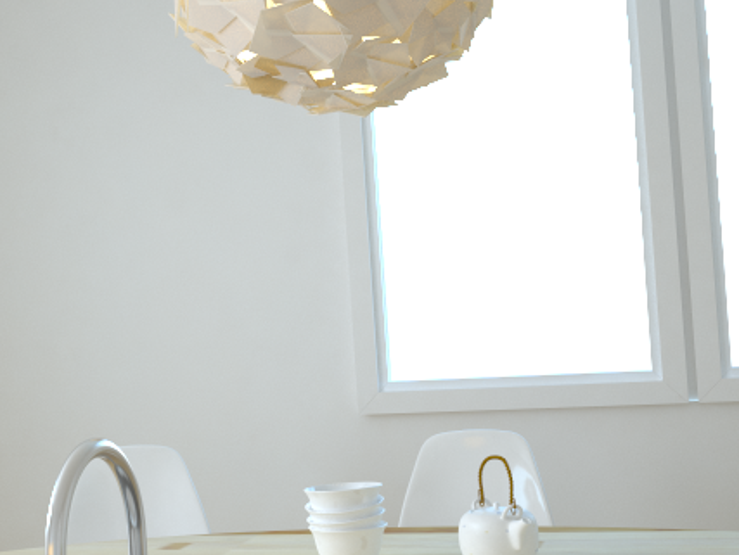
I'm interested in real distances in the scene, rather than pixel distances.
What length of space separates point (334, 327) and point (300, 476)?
1.52ft

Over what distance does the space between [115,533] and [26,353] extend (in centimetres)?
117

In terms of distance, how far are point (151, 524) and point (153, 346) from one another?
3.19 ft

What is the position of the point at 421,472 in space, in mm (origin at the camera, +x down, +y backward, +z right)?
(484, -3839, 125)

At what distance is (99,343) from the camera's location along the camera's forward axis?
4.78 m

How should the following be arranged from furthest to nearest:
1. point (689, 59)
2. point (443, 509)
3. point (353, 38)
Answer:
1. point (689, 59)
2. point (443, 509)
3. point (353, 38)

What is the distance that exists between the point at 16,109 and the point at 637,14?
194cm

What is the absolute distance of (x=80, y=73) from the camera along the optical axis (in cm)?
478

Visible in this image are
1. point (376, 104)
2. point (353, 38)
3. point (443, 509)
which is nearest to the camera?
point (353, 38)

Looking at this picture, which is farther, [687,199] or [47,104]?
[47,104]

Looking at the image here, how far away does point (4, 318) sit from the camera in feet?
15.9

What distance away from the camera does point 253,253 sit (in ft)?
15.3

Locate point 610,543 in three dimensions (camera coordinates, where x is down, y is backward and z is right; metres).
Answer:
(0.53, -3.13, 0.47)

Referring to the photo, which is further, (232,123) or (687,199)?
(232,123)

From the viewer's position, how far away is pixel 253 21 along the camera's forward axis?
8.58 ft

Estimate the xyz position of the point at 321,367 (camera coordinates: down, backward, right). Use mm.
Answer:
(270, -4615, -147)

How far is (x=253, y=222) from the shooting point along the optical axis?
466cm

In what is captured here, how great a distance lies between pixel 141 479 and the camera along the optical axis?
12.7 ft

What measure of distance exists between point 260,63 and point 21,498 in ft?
8.52

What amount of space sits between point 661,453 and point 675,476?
0.23 feet

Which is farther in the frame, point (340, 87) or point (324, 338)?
point (324, 338)

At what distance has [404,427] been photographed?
4.56m

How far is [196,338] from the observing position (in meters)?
4.70
